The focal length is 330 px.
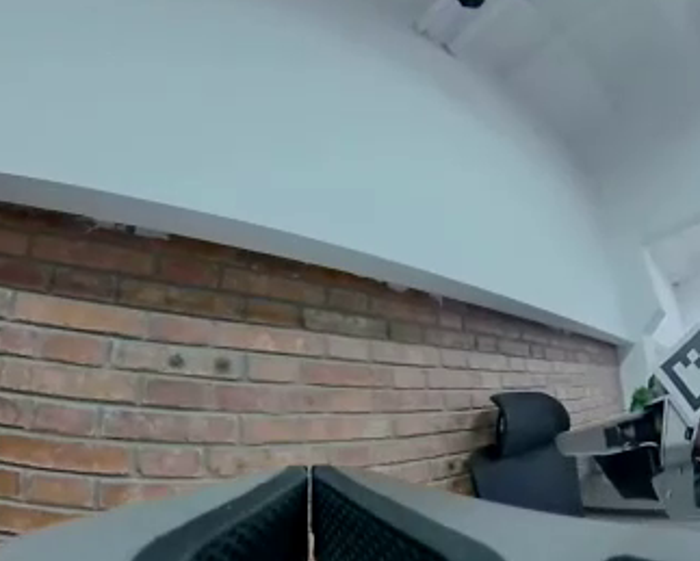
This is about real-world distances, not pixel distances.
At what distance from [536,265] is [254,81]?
1.114 m

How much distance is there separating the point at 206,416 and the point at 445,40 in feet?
6.630

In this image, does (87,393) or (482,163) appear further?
(482,163)

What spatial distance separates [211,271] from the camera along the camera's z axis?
0.620 metres

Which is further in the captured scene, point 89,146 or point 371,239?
point 371,239

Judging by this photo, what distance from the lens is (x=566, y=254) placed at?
4.782 feet

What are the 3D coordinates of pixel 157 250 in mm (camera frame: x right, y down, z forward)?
(-374, -65, 571)

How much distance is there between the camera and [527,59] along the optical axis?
1981 mm

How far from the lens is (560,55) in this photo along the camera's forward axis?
1.928 m

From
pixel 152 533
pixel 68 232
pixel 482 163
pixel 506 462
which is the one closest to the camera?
pixel 152 533

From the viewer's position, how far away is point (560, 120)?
2.424 meters

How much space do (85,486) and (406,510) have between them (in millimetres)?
572

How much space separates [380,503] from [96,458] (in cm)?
55.6

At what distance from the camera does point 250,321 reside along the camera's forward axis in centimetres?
63.0

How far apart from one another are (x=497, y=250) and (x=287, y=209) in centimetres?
72.4

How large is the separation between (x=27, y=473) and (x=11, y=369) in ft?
0.564

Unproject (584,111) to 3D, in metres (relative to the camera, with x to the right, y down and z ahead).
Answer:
(1.962, -1.411, 2.335)

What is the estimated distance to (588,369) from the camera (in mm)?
1565

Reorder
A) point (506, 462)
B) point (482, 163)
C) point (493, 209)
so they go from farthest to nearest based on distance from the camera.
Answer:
point (482, 163), point (493, 209), point (506, 462)

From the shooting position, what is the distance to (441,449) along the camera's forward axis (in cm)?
78.8

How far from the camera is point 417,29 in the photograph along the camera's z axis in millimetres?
1494

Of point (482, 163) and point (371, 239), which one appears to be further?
point (482, 163)

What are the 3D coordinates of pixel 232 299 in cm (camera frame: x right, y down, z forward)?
(-23.4, 3.8, 62.6)
